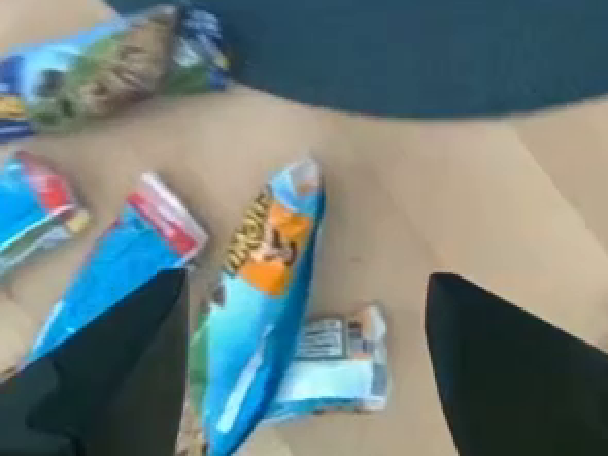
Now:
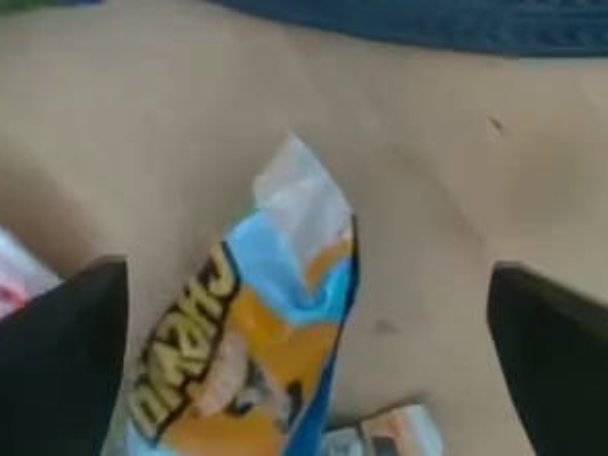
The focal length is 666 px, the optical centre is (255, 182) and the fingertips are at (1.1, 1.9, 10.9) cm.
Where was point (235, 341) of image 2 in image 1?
[270, 225]
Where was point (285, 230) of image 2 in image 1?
[292, 178]
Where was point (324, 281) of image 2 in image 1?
[305, 197]
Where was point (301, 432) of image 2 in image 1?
[297, 268]
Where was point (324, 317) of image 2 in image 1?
[305, 211]
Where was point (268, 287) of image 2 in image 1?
[283, 199]
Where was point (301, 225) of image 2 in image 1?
[296, 172]
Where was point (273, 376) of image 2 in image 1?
[284, 240]
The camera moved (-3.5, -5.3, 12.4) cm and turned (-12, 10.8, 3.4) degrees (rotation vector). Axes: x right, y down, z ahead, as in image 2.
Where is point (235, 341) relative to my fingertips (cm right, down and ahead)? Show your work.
In image 1: (270, 225)
Lens distortion: small
Without the rotation = (270, 225) rotated by (12, -10.8, -3.4) degrees = (141, 87)
Disparity in y = 87 - 341 = -254 px
Pixels from centre = 87 - 182 = -95 px
Depth = (focal length * move down - pixels from centre * move ahead) / disparity = (666 * (-5.3) - (-95) * 12.4) / (-254) = (-3529.8 - (-1178)) / (-254) = -2351.8 / (-254) = 9.3 cm
Right of the camera = (x - centre x) * depth / focal length = (235 - 255) * 9.3 / 666 = -0.3 cm
Down from the camera = (y - centre y) * depth / focal length = (341 - 182) * 9.3 / 666 = 2.2 cm
From the fingertips = (right, down, depth) - fingertips = (-0.3, 2.2, 9.3) - (1.1, 1.9, 10.9) = (-1.4, 0.3, -1.6) cm
Would the fingertips close on that exact spot? yes
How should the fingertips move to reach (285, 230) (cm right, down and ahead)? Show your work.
In image 1: (292, 178)
Lens distortion: small
Without the rotation = (292, 178) rotated by (12, -10.8, -3.4) degrees = (160, 37)
Disparity in y = 37 - 230 = -193 px
Pixels from centre = 37 - 182 = -145 px
Depth = (focal length * move down - pixels from centre * move ahead) / disparity = (666 * (-5.3) - (-145) * 12.4) / (-193) = (-3529.8 - (-1798)) / (-193) = -1731.8 / (-193) = 9.0 cm
Right of the camera = (x - centre x) * depth / focal length = (285 - 255) * 9.0 / 666 = 0.4 cm
Down from the camera = (y - centre y) * depth / focal length = (230 - 182) * 9.0 / 666 = 0.6 cm
From the fingertips = (right, down, depth) - fingertips = (0.4, 0.6, 9.0) - (1.1, 1.9, 10.9) = (-0.7, -1.3, -1.9) cm
Would the fingertips close on that exact spot? no
